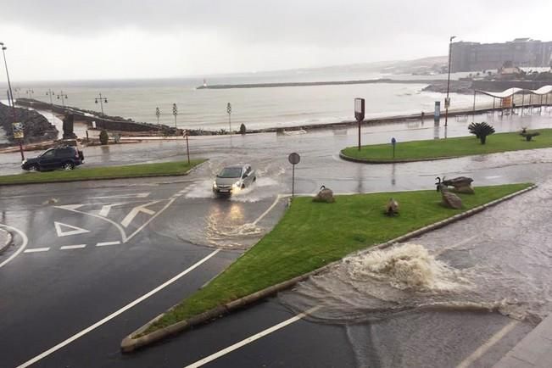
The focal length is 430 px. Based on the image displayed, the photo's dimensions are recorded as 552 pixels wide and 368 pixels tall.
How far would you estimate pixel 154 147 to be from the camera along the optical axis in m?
42.4

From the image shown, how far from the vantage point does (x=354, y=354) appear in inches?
350

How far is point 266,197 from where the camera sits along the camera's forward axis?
71.7 ft

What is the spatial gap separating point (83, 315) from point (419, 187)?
1761 centimetres

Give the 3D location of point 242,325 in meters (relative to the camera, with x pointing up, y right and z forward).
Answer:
(-3.32, -0.80, 10.14)

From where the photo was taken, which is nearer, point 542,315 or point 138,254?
point 542,315

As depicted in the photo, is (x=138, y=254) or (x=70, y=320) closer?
(x=70, y=320)

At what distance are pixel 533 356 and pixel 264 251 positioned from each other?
319 inches

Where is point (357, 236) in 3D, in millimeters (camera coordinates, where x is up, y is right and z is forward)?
(-1846, 2881, 15250)

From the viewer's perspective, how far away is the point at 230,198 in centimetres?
2197

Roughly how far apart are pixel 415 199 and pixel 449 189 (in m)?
2.56

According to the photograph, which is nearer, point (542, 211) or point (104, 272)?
point (104, 272)

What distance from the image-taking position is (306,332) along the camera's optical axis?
9.76 m

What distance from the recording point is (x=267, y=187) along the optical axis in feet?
79.4

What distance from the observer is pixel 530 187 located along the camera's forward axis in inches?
859

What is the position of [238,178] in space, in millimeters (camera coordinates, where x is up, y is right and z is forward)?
(300, -2031, 23453)

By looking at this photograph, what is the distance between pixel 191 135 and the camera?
56.1 m

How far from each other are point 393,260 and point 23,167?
28801 mm

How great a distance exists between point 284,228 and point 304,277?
4271 millimetres

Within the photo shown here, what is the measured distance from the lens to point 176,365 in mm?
8641

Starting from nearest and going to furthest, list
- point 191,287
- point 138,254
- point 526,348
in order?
1. point 526,348
2. point 191,287
3. point 138,254

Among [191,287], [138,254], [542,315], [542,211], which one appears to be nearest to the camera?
[542,315]

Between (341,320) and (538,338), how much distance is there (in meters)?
4.07
